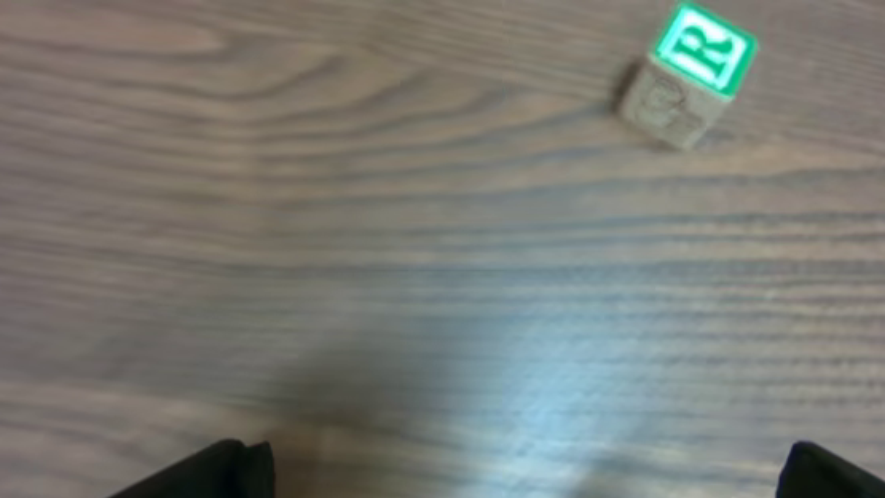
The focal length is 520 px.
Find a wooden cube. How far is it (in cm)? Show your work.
Pixel: (691, 72)
Opposite edges: (647, 55), (729, 101)
Size in the image = √((729 - 647)² + (101 - 55)²) = 94 px
Actual size ≈ 3.0 cm
Distance = focal length × actual size / size in the image = 520 × 3.0 / 94 = 16.6 cm
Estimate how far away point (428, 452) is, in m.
0.15
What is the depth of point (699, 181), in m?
0.19
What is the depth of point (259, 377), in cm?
14.6
